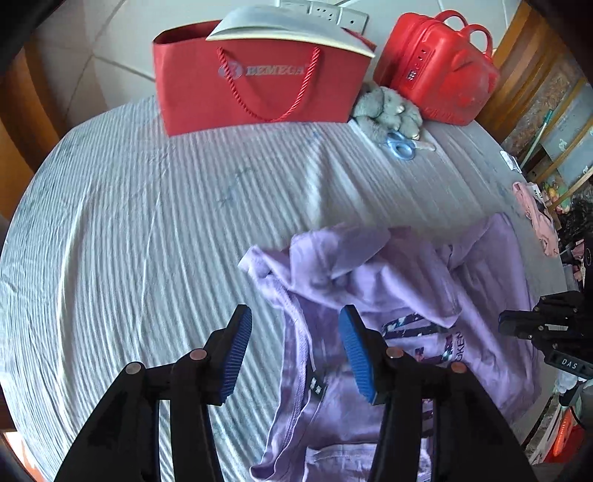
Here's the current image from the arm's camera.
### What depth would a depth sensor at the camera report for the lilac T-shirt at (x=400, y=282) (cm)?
18.3

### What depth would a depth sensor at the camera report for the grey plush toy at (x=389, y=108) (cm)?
29.5

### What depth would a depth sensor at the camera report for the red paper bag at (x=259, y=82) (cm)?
21.4

